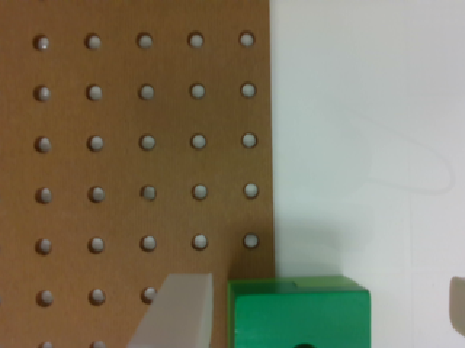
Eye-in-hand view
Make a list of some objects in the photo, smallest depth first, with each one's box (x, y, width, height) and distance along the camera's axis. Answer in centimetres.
1. green box: [228, 276, 143, 72], 19.2 cm
2. brown pegboard: [0, 0, 273, 348], 22.1 cm

